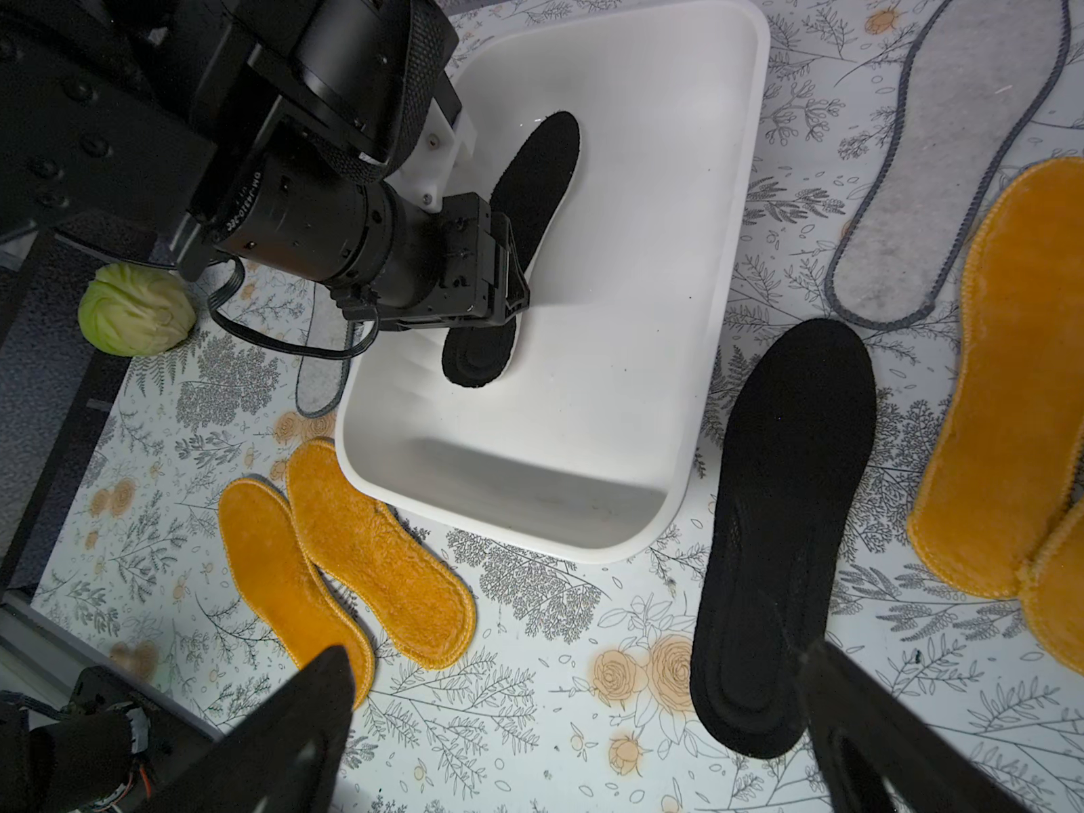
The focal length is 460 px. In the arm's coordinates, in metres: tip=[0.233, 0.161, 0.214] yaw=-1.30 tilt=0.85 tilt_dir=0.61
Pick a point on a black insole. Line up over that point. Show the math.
Black insole: at (799, 433)
Going straight down, the gripper lands at: (691, 609)
Error right in the picture ≈ 0.071 m
Error up in the picture ≈ 0.095 m
Picture right, in the arm's axes = (cos(yaw), sin(yaw)) = (cos(-1.30), sin(-1.30)) = (0.267, -0.964)
Picture up, in the arm's axes = (-sin(yaw), cos(yaw)) = (0.964, 0.267)
Move = error right × picture right + error up × picture up = 0.071 × (0.267, -0.964) + 0.095 × (0.964, 0.267) = (0.111, -0.043) m
New position = tip + move = (0.233, 0.161) + (0.111, -0.043) = (0.344, 0.118) m
Length of the move = √(0.111² + (-0.043)²) = 0.119 m
Lined up before the move (within 0.02 m)? 0.119 ≥ 0.02, so no
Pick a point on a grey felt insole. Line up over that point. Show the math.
Grey felt insole: at (984, 63)
Going straight down, the gripper lands at: (691, 609)
Error right in the picture ≈ 0.209 m
Error up in the picture ≈ 0.315 m
Picture right, in the arm's axes = (cos(yaw), sin(yaw)) = (cos(-1.30), sin(-1.30)) = (0.267, -0.964)
Picture up, in the arm's axes = (-sin(yaw), cos(yaw)) = (0.964, 0.267)
Move = error right × picture right + error up × picture up = 0.209 × (0.267, -0.964) + 0.315 × (0.964, 0.267) = (0.359, -0.117) m
New position = tip + move = (0.233, 0.161) + (0.359, -0.117) = (0.592, 0.044) m
Length of the move = √(0.359² + (-0.117)²) = 0.378 m
Lined up before the move (within 0.02 m)? 0.378 ≥ 0.02, so no
